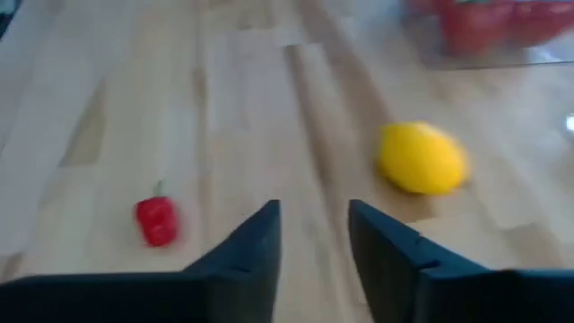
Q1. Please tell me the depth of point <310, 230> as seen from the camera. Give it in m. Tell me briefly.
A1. Looks like 0.222m.

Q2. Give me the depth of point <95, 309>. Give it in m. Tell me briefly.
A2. I'd estimate 0.035m.

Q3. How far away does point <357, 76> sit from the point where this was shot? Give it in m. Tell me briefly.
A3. About 0.314m from the camera.

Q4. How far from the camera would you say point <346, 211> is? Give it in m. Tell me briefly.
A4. It's roughly 0.231m from the lens.

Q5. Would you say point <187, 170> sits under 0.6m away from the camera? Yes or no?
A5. yes

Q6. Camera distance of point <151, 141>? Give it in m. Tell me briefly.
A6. Around 0.262m.

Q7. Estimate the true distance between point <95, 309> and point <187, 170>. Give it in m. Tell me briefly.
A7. I'd say 0.221m.

